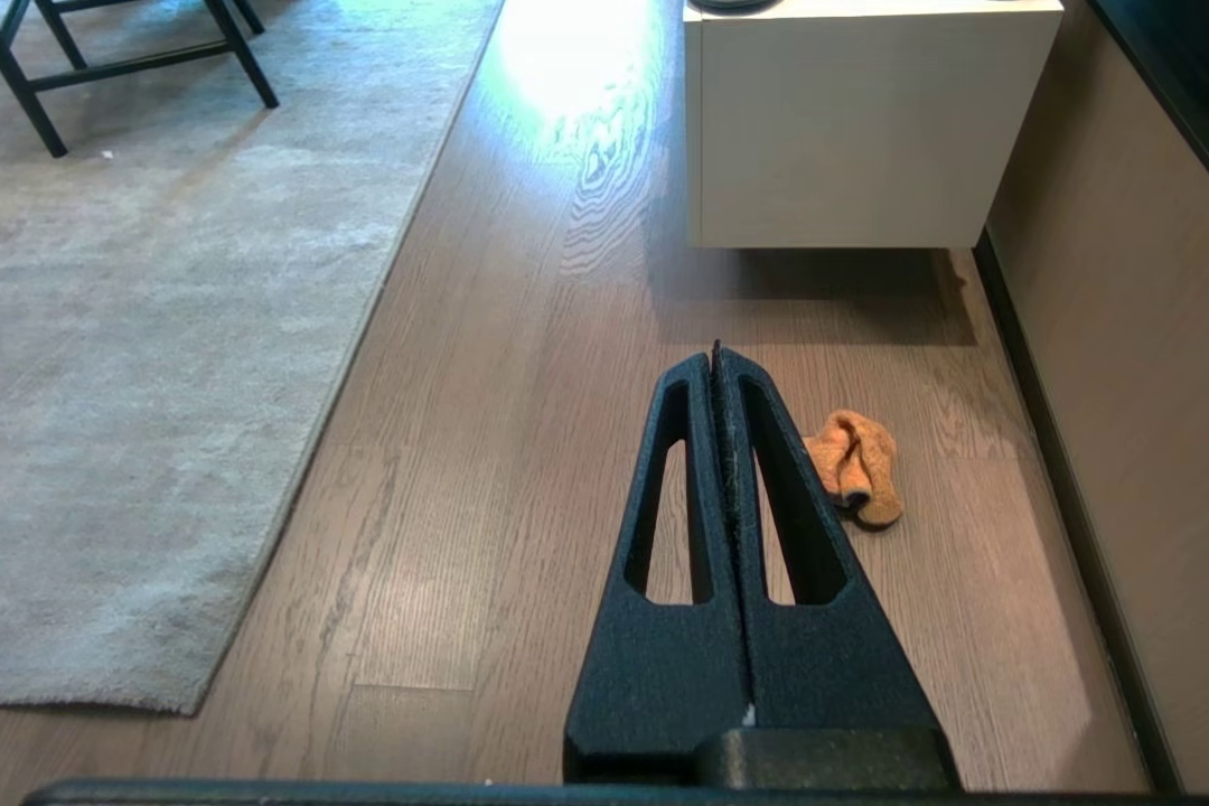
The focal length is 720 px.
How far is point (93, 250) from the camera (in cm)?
119.8
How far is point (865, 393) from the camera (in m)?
0.928
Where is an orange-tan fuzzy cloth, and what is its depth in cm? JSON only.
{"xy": [853, 446], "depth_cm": 81.7}
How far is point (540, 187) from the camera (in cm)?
125.5
